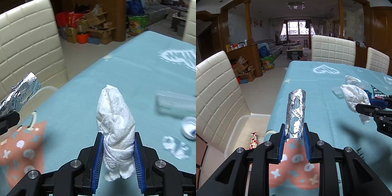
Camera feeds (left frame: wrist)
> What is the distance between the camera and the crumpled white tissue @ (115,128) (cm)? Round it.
10 cm
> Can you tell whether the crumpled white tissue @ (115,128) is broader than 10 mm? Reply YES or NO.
YES
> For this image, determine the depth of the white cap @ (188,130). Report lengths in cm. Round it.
21 cm
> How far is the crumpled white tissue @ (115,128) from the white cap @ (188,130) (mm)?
163 mm
